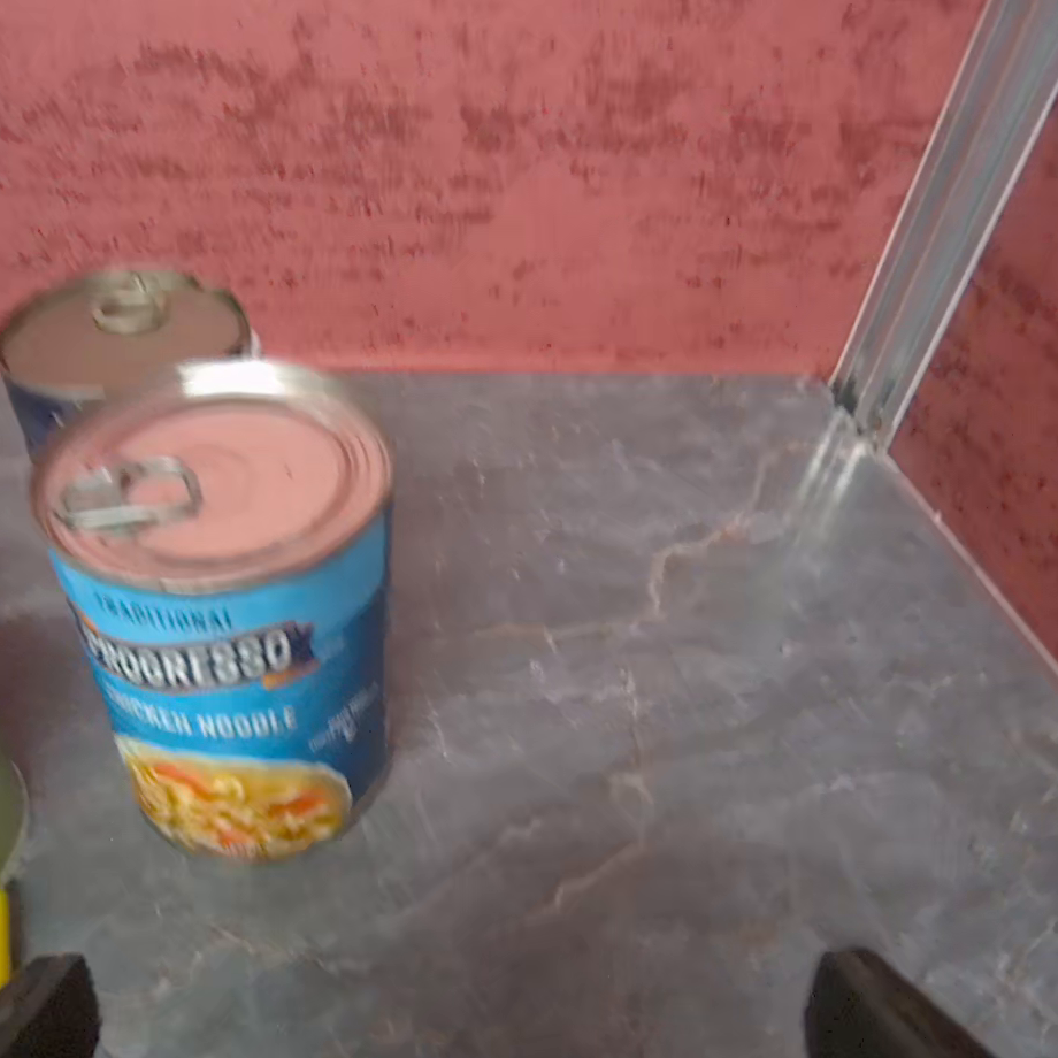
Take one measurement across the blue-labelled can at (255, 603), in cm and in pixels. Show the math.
Real size ≈ 13.2 cm
Edge pixels: (172, 370), (338, 834)
Size in the image = √((338 - 172)² + (834 - 370)²) = 493 px
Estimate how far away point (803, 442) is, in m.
0.41
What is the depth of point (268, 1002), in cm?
20.8
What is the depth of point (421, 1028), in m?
0.20
